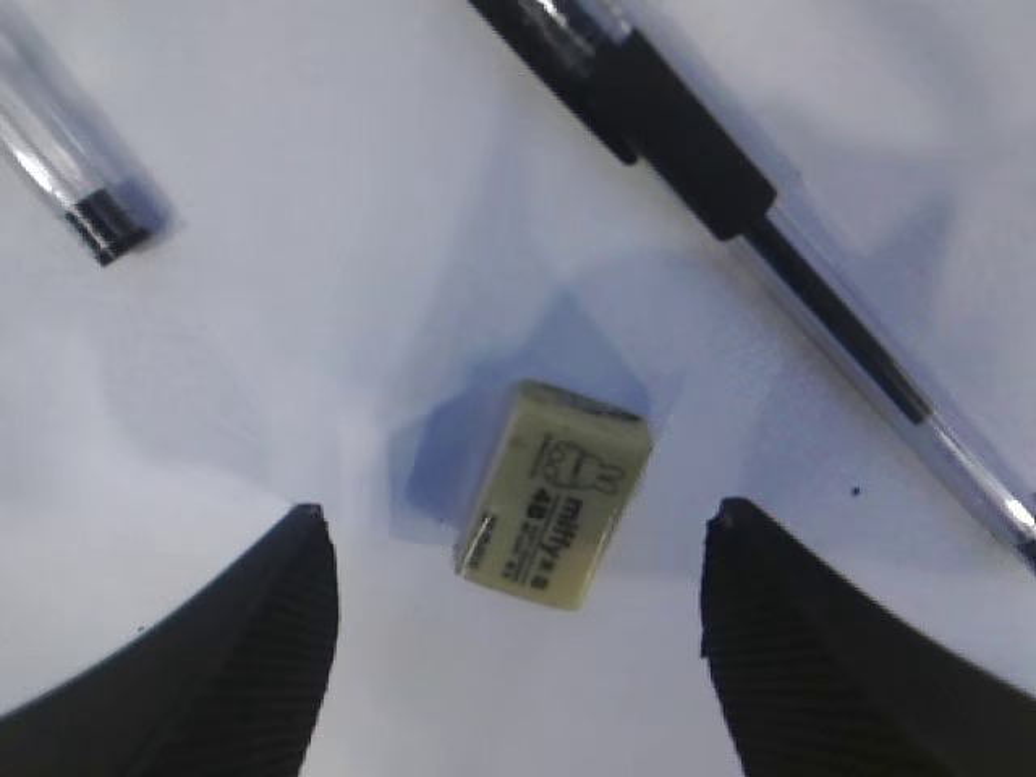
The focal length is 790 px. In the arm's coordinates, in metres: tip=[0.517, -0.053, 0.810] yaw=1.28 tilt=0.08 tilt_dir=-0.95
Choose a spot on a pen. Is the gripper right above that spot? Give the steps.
Pen: at (588, 52)
Spot straight below the gripper: (514, 514)
Error right in the picture ~ 0.008 m
Error up in the picture ~ 0.066 m
Picture right, in the arm's axes = (cos(yaw), sin(yaw)) = (cos(1.28), sin(1.28)) = (0.287, 0.958)
Picture up, in the arm's axes = (-sin(yaw), cos(yaw)) = (-0.958, 0.287)
Move = error right * picture right + error up * picture up = 0.008 * (0.287, 0.958) + 0.066 * (-0.958, 0.287) = (-0.061, 0.027) m
New position = tip + move = (0.517, -0.053) + (-0.061, 0.027) = (0.456, -0.026) m
Distance to move = sqrt((-0.061)**2 + 0.027**2) = 0.067 m
Lined up (within 0.02 m)? 0.067 >= 0.02, so no
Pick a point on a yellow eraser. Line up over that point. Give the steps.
Yellow eraser: at (570, 457)
Spot straight below the gripper: (514, 514)
Error right in the picture ~ 0.008 m
Error up in the picture ~ 0.011 m
Picture right, in the arm's axes = (cos(yaw), sin(yaw)) = (cos(1.28), sin(1.28)) = (0.287, 0.958)
Picture up, in the arm's axes = (-sin(yaw), cos(yaw)) = (-0.958, 0.287)
Move = error right * picture right + error up * picture up = 0.008 * (0.287, 0.958) + 0.011 * (-0.958, 0.287) = (-0.008, 0.011) m
New position = tip + move = (0.517, -0.053) + (-0.008, 0.011) = (0.509, -0.042) m
Distance to move = sqrt((-0.008)**2 + 0.011**2) = 0.014 m
Lined up before the move (within 0.02 m)? 0.014 < 0.02, so yes
